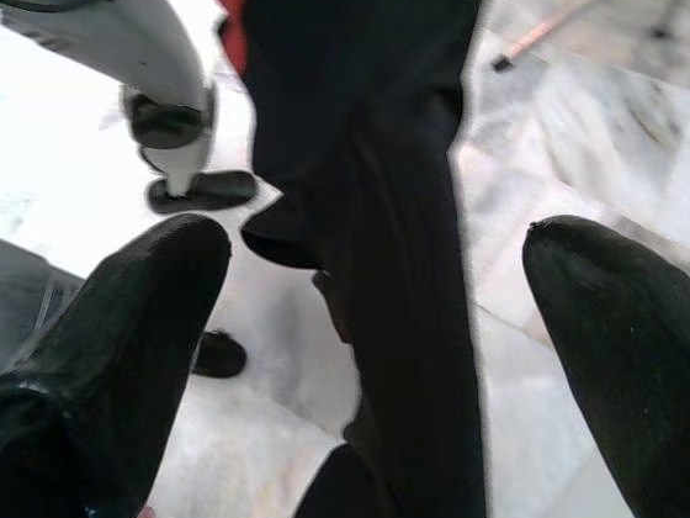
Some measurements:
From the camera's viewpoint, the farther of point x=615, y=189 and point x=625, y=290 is point x=615, y=189.
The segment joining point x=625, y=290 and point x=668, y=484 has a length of 0.026 m.
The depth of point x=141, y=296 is 0.068 m.
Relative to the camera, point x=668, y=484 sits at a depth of 0.066 m.
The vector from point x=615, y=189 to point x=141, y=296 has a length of 1.016 m.
